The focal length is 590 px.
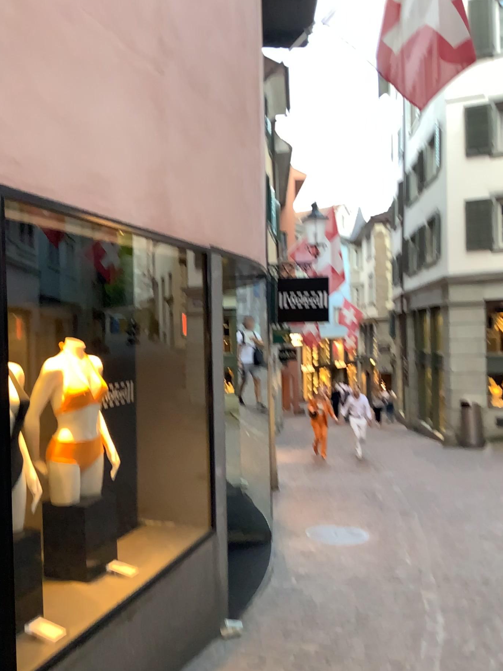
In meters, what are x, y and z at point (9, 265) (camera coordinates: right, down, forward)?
(-0.89, -0.26, 2.15)

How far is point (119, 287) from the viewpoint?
3.85 metres

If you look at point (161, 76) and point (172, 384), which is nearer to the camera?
point (161, 76)

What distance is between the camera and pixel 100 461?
3192 millimetres

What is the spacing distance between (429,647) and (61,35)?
377 centimetres

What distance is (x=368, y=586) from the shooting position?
4.55 m

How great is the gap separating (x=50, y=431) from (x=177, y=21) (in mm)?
2531

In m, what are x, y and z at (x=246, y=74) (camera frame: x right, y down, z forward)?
(-0.04, -2.02, 4.51)

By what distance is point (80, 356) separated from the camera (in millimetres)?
3120

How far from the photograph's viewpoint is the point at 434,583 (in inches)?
182

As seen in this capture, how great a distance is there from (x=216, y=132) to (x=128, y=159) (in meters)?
1.26

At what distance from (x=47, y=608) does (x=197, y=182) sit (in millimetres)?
2482

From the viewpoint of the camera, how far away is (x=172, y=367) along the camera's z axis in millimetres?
3808

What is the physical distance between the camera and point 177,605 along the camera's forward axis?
130 inches

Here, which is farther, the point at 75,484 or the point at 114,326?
the point at 114,326

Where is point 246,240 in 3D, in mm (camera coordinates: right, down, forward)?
(-34, -704, 4337)

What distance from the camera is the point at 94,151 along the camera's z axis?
103 inches

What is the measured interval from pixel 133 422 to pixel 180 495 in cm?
57

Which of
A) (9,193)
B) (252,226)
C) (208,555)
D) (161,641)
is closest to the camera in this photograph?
(9,193)

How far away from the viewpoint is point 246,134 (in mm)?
4492

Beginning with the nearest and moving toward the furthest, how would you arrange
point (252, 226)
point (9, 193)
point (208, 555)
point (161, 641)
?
point (9, 193), point (161, 641), point (208, 555), point (252, 226)

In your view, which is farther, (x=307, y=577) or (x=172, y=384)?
(x=307, y=577)

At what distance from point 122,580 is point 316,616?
1655mm
